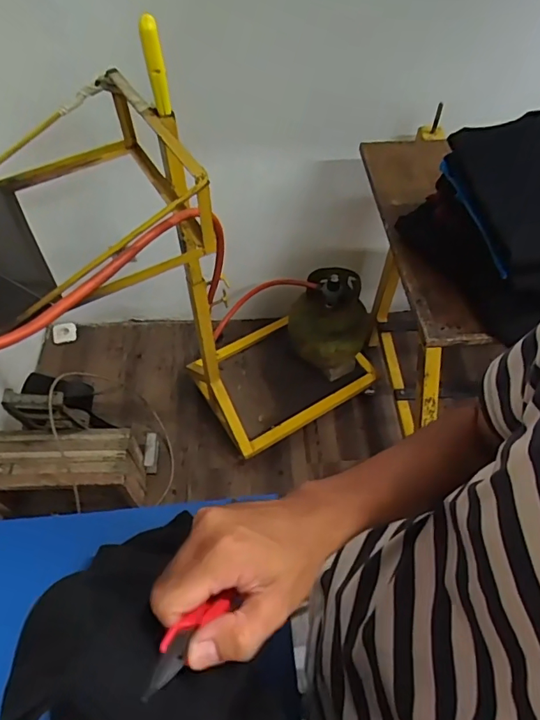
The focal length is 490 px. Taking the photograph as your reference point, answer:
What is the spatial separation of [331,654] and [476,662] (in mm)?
170

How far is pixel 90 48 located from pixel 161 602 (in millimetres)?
1074

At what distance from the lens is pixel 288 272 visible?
1.834 metres

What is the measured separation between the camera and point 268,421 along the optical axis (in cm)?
164.6

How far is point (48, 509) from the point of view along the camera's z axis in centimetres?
143.8

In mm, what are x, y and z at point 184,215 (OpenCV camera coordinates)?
(-142, -239, 805)

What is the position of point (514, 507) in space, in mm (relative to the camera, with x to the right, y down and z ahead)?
(142, 86, 283)

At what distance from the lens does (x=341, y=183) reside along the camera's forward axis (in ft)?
4.891

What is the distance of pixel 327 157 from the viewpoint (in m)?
1.370

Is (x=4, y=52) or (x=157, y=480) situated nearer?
(x=4, y=52)

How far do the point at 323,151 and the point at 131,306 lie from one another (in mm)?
905

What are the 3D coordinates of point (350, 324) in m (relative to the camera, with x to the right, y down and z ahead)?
(0.251, -0.110, 1.517)

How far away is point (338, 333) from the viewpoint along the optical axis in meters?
1.489

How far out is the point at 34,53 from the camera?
109.0cm

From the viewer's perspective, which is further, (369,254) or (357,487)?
(369,254)

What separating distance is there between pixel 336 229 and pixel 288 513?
1467 mm

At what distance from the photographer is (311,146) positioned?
128.4 centimetres

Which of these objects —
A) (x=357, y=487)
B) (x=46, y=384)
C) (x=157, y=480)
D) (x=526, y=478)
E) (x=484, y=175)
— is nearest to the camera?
(x=526, y=478)

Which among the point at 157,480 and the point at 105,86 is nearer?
the point at 105,86

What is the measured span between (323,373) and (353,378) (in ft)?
0.353

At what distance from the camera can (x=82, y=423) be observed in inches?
53.57

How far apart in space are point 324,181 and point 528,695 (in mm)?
1408

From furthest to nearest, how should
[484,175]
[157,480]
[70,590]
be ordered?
[157,480] > [484,175] > [70,590]
